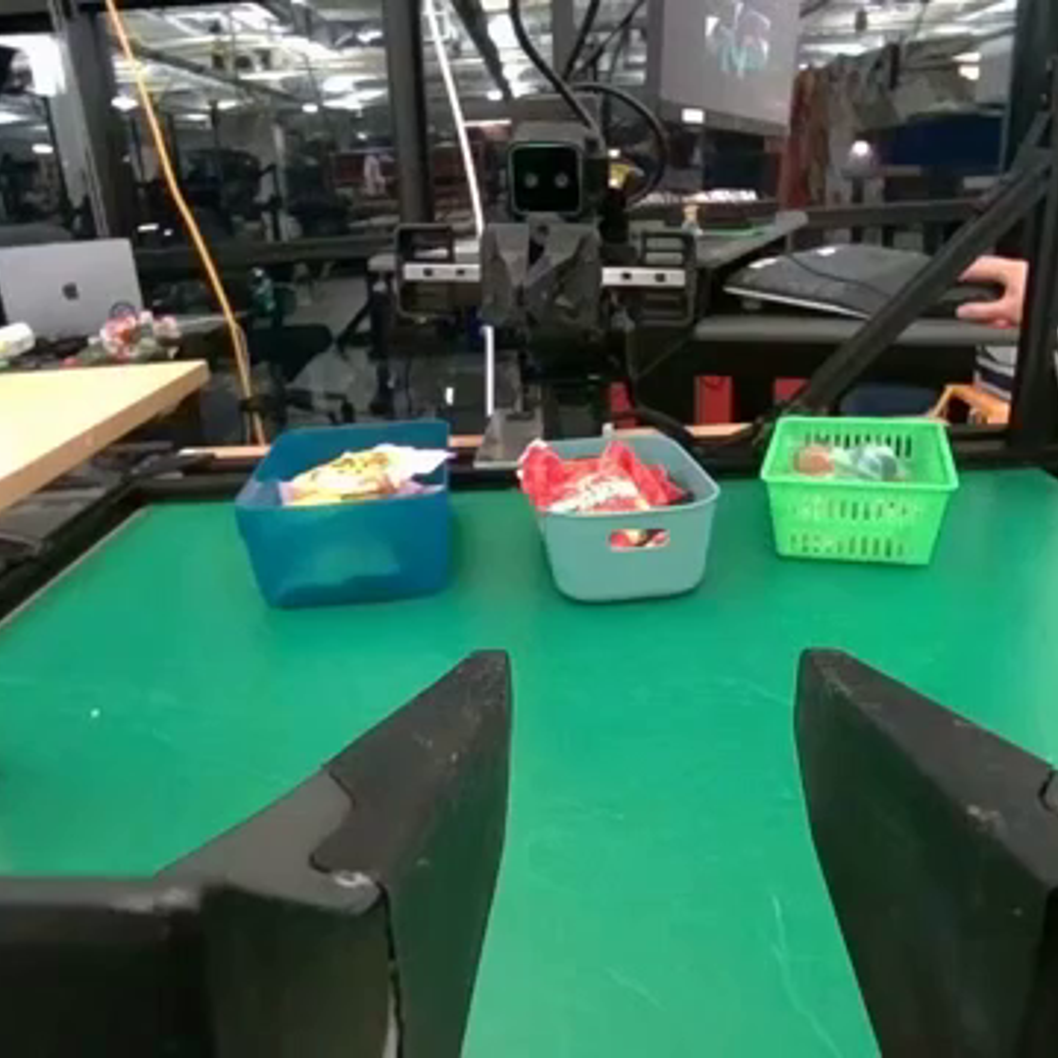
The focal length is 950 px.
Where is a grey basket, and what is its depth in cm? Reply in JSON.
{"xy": [603, 574], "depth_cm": 54.0}
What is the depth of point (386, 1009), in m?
0.060
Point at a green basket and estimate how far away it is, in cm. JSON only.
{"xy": [839, 518], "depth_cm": 57.6}
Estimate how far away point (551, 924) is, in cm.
32.2
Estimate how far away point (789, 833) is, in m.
0.359
